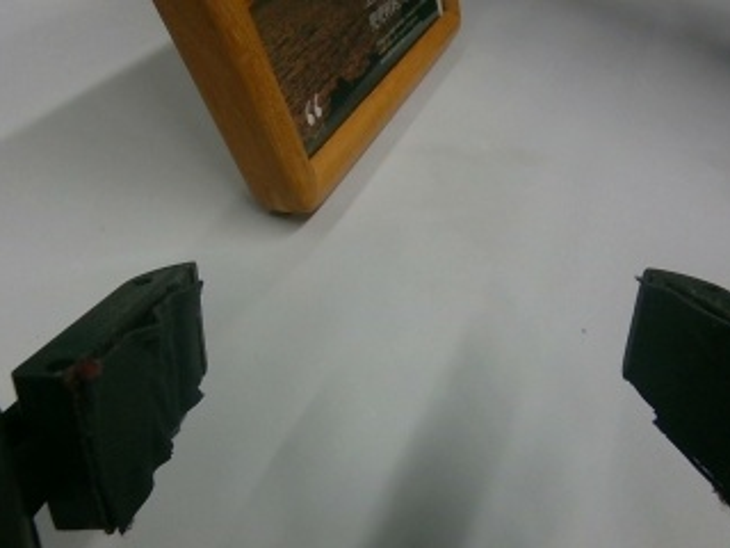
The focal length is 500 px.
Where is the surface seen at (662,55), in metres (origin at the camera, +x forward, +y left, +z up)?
(0.302, -0.184, 0.135)

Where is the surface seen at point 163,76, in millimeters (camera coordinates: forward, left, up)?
(221, 90, 88)

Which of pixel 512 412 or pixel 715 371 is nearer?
pixel 715 371

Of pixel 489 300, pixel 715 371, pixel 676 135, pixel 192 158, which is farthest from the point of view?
pixel 676 135

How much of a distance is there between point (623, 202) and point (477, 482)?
14.3cm

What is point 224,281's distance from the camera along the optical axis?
159 millimetres

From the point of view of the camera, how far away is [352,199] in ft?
0.621

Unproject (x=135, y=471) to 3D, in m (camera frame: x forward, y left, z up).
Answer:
(0.069, 0.032, -0.028)

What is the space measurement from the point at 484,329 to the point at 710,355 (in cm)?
8.9

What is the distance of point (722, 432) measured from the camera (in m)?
0.072

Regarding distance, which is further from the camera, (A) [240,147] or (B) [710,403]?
(A) [240,147]

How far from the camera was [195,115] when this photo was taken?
0.679 feet

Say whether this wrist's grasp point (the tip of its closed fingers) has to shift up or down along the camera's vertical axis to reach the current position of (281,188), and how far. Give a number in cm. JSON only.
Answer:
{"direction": "up", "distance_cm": 3.6}

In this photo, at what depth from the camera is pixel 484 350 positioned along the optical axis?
0.514 feet

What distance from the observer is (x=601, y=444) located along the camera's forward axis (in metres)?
0.142

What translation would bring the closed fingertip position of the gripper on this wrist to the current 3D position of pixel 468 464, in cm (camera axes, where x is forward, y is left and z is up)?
(2.0, -1.7, -4.4)

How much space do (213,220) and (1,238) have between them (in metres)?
0.065

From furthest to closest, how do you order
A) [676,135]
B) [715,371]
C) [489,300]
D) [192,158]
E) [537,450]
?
[676,135] > [192,158] > [489,300] > [537,450] > [715,371]

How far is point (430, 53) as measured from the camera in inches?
9.22

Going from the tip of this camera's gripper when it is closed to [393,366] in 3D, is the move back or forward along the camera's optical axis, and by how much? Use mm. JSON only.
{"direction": "forward", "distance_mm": 36}

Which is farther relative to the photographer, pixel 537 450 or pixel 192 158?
pixel 192 158

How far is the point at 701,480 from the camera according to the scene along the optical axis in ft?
0.458

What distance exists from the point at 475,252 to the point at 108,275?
124 millimetres

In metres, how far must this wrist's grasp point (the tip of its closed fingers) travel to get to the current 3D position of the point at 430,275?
0.060

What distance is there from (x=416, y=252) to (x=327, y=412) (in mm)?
67

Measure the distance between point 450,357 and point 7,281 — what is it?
0.136 m

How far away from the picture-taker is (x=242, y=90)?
5.44 inches
